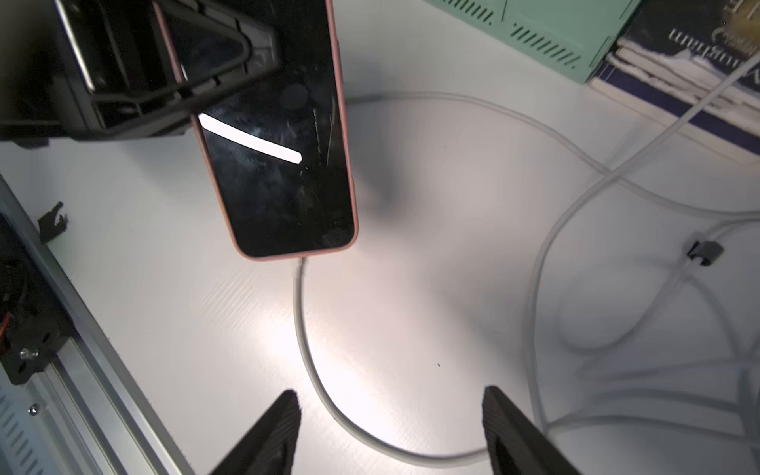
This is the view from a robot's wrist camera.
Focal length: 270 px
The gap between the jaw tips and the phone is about 4.5 inches.
